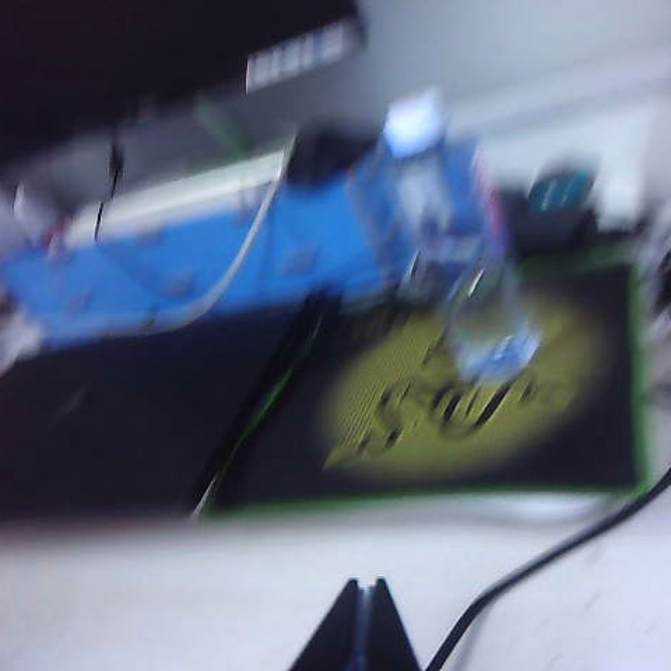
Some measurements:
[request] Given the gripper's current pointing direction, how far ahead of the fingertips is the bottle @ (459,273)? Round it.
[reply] Estimated 29 cm.
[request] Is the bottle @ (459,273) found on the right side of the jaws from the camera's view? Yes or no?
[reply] Yes
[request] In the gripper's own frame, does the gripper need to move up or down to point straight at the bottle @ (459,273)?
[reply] It's down.
